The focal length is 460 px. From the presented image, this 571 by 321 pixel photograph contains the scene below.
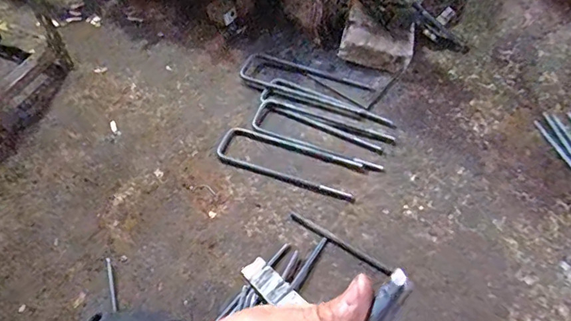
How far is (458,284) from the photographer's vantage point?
972mm

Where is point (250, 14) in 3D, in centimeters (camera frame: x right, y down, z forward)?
(-10.5, -43.6, 137.0)

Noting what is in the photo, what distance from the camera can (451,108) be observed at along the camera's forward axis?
127.2cm

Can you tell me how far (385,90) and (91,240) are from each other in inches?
33.45

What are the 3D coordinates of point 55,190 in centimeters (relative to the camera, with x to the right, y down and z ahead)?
(-55.8, 7.4, 110.9)

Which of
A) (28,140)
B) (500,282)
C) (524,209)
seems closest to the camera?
(500,282)

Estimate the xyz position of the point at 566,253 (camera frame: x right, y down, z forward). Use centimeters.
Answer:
(62.7, 20.7, 101.9)

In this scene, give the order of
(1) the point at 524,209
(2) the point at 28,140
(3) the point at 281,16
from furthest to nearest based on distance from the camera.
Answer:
(3) the point at 281,16 → (2) the point at 28,140 → (1) the point at 524,209

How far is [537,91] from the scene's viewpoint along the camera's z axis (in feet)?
4.312

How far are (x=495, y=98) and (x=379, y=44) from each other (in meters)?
0.362

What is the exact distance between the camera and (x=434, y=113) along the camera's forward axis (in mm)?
1264

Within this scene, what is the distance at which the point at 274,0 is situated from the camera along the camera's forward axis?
1320 millimetres

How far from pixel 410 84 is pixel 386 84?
0.076 meters

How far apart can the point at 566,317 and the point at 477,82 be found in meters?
0.669

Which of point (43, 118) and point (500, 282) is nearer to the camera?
point (500, 282)

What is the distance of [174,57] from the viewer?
138.0 centimetres

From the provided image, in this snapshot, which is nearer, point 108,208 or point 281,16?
point 108,208

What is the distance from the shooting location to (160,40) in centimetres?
143.3

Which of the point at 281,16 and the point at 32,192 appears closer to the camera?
the point at 32,192

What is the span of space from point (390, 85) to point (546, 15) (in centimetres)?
61.4

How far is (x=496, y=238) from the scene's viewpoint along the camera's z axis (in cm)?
103.7

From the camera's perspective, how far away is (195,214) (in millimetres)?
1077

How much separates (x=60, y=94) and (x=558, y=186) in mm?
1353
